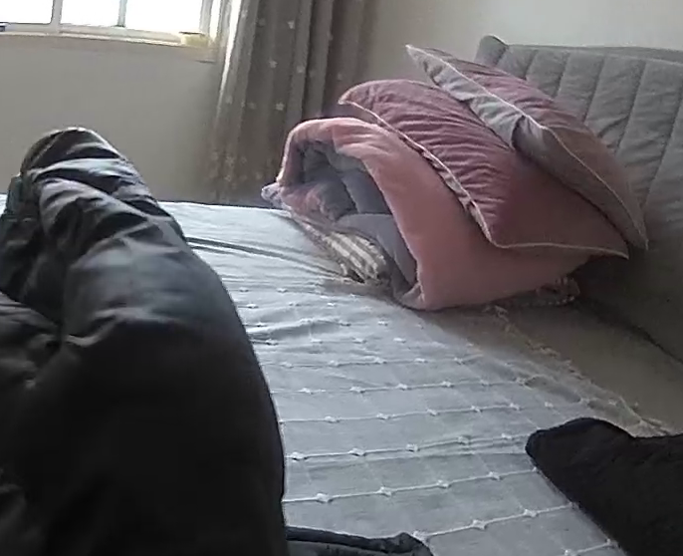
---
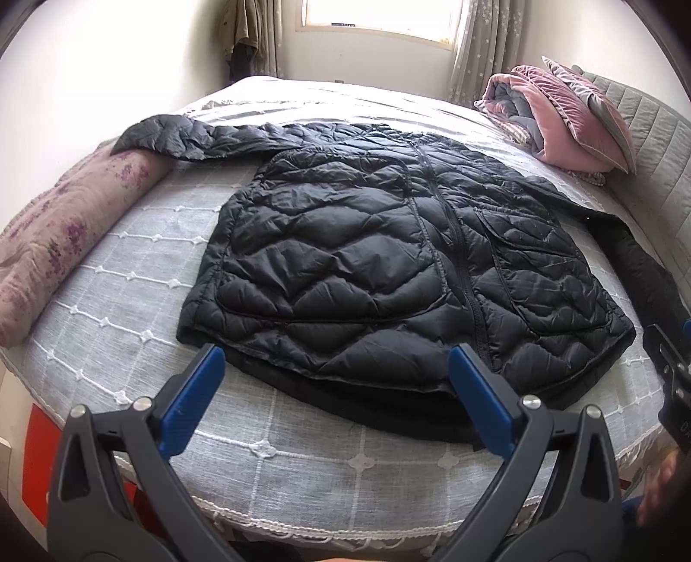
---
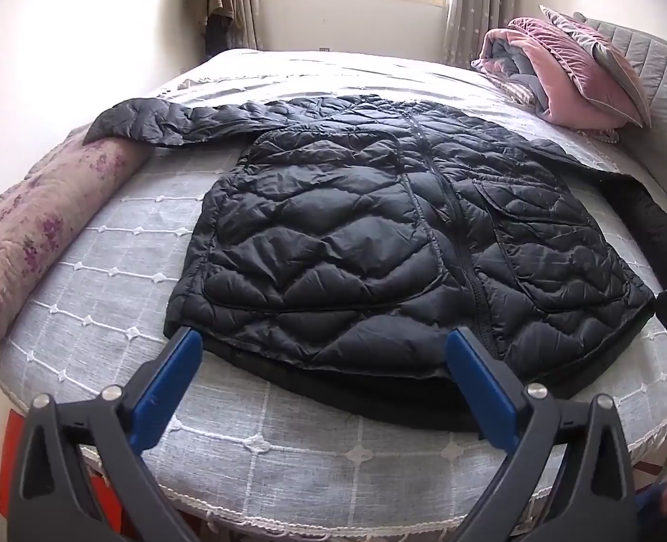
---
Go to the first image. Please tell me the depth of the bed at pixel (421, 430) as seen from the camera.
About 68.6 centimetres.
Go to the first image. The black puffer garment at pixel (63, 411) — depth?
About 8.9 centimetres.
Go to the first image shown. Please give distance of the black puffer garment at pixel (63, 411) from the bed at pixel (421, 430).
About 63.1 centimetres.
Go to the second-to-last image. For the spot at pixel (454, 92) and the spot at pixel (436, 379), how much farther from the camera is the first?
About 157.2 centimetres.
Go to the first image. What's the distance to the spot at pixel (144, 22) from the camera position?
About 231.4 centimetres.
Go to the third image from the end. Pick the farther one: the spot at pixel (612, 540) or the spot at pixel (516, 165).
The spot at pixel (516, 165).
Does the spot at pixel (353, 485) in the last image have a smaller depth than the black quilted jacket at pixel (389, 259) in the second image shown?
Yep.
